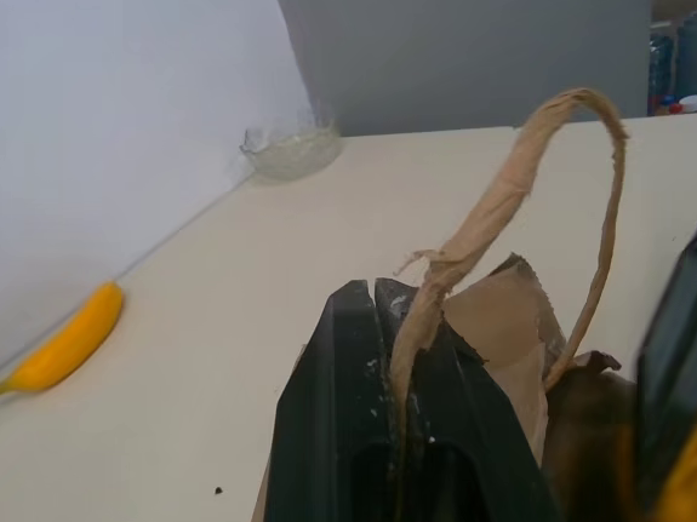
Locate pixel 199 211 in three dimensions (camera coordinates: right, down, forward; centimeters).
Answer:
(-24.2, -8.2, 77.7)

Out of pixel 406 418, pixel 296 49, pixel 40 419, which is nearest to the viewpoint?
pixel 406 418

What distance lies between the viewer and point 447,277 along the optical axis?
6.9cm

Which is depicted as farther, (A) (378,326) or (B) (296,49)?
(B) (296,49)

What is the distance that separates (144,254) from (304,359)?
2.307 ft

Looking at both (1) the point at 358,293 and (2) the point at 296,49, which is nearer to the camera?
(1) the point at 358,293

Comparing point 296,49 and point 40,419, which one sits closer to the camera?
point 40,419

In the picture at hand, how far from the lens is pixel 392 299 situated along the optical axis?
7.5 cm

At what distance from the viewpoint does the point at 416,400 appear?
6.1 cm

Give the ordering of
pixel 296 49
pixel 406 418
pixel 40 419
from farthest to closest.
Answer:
pixel 296 49 → pixel 40 419 → pixel 406 418

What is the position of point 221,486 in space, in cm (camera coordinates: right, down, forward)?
(-8.7, 15.4, 32.9)

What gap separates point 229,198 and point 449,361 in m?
0.750

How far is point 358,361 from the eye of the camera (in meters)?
0.065

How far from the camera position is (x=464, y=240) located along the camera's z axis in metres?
0.069

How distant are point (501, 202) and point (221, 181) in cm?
78.5

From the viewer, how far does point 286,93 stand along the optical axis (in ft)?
2.993

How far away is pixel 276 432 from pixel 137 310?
0.559m

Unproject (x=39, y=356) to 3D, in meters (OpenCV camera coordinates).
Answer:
(-0.318, 0.099, 0.487)

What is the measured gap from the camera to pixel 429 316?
0.225 ft

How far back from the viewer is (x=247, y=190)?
2.566 ft

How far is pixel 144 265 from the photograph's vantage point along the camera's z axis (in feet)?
2.179

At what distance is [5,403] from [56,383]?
0.056m

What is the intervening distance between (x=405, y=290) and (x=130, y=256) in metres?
0.702
